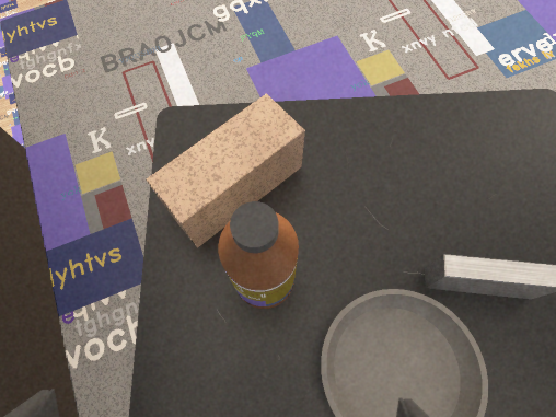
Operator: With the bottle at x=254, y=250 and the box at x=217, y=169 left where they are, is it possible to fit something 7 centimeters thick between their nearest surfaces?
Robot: no
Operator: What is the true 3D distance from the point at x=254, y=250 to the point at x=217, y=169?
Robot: about 13 centimeters
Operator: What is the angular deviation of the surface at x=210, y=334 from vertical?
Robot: about 90 deg
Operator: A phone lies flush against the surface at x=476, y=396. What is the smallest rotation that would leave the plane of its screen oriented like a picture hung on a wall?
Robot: about 17 deg
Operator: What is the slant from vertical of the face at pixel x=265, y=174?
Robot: about 0 deg
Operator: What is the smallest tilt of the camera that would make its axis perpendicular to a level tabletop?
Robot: about 22 deg
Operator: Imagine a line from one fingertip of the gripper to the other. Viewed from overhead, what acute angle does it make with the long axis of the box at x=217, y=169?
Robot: about 40 deg
